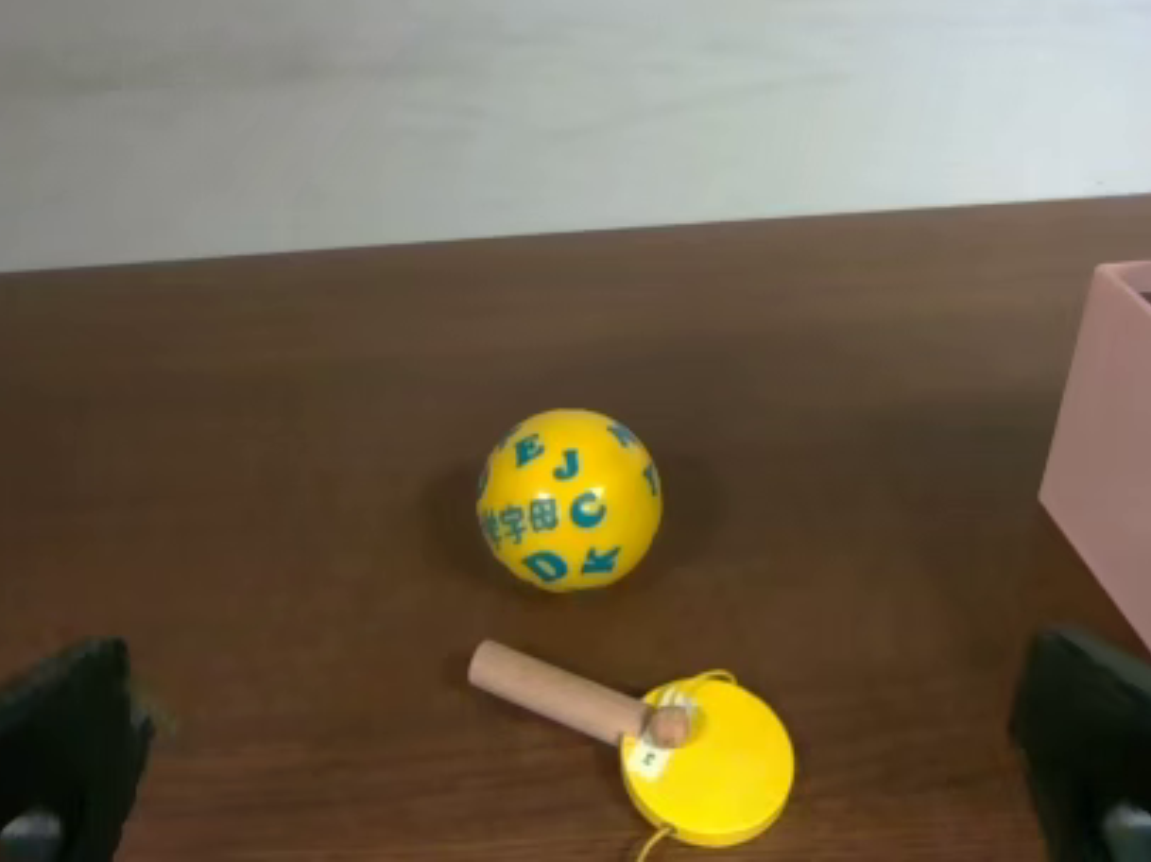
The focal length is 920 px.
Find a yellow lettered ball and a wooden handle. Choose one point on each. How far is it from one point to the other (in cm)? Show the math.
Yellow lettered ball: at (568, 489), depth ≈ 30.2 cm
Wooden handle: at (511, 676), depth ≈ 28.7 cm
Offset in the image plane ≈ 5.9 cm
Depth offset = 30.2 - 28.7 = 1.5 cm
Straight-line distance = √(offset in the image plane² + depth offset²) = √(5.9² + 1.5²) = 6.1 cm
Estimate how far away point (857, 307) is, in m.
0.513
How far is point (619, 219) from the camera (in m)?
0.631
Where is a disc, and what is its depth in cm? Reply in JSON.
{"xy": [707, 786], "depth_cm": 25.6}
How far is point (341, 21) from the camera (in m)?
0.558
